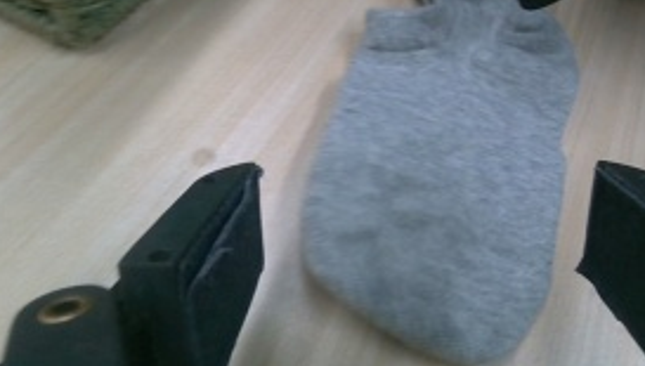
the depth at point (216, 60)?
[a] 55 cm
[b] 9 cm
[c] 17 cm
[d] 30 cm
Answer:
c
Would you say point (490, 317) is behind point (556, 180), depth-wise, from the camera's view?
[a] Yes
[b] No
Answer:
b
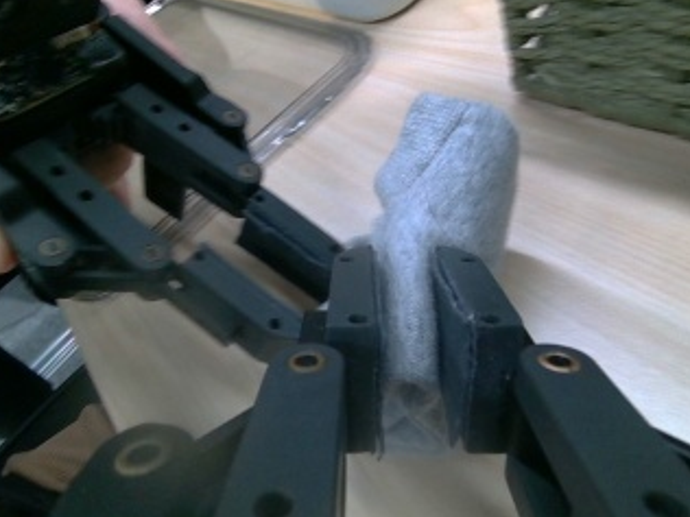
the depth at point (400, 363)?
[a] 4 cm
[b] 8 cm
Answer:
b
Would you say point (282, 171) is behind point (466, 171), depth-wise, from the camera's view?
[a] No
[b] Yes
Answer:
b
